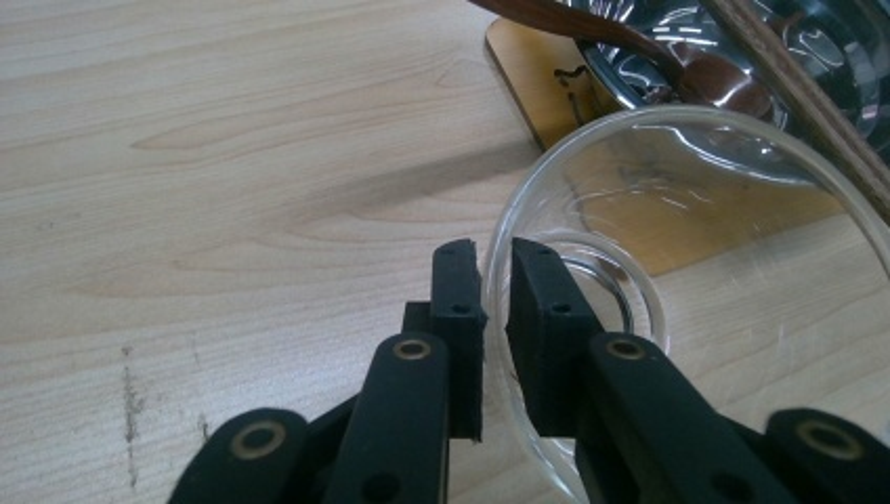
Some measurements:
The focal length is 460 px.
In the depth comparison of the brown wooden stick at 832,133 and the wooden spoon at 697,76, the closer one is the brown wooden stick.
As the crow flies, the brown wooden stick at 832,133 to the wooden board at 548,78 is 10.7 cm.
